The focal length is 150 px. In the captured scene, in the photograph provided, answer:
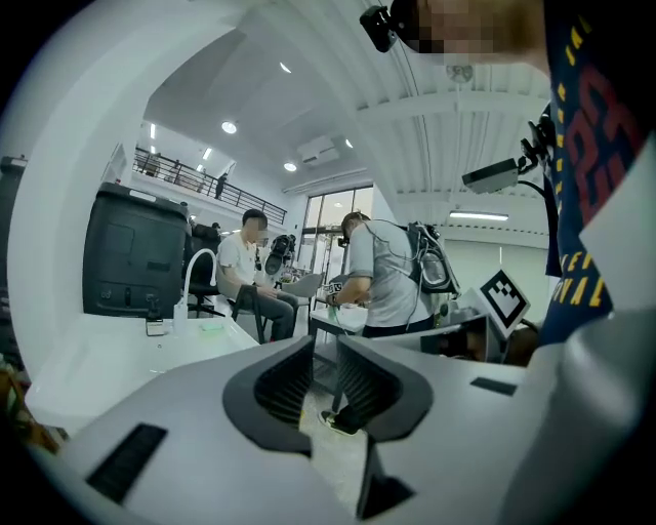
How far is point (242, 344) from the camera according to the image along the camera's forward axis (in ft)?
1.638

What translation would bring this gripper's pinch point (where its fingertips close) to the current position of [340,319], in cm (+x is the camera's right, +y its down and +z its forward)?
(8.8, 37.7, 99.2)

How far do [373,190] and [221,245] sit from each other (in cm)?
513.0

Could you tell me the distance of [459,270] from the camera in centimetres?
346.6

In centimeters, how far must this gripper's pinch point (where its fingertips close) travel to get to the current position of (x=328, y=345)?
141.1

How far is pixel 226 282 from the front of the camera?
97.3cm

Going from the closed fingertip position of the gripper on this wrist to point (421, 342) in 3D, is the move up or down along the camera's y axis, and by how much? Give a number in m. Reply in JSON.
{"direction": "down", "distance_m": 0.026}

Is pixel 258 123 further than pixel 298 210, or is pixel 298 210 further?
pixel 298 210

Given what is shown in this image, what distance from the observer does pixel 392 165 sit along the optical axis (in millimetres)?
2040

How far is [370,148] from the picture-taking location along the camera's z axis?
1567 mm

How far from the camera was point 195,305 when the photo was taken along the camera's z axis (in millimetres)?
1436

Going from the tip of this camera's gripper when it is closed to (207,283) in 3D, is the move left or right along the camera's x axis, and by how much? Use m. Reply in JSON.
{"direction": "left", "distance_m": 1.412}

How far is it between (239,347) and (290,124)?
529.0cm

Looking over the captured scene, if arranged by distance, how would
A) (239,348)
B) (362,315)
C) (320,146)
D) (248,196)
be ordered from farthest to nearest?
(248,196)
(320,146)
(362,315)
(239,348)

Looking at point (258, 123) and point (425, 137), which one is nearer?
point (425, 137)

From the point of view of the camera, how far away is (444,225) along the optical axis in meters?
3.694

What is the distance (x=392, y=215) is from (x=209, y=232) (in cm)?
464.4

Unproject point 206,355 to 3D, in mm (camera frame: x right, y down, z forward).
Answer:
(-380, 295, 367)

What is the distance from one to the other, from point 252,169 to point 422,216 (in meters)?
6.291

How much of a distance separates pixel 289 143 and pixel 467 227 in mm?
6038

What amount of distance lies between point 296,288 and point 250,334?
72.2cm

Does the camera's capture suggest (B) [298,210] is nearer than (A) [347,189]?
No

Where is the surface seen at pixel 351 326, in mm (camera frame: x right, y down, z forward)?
(155, 436, 981)

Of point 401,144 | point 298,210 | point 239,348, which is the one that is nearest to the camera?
point 239,348

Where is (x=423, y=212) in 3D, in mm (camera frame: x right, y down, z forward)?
(2329, -1180, 3318)

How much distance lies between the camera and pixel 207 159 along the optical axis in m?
3.991

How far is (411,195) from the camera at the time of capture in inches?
104.00
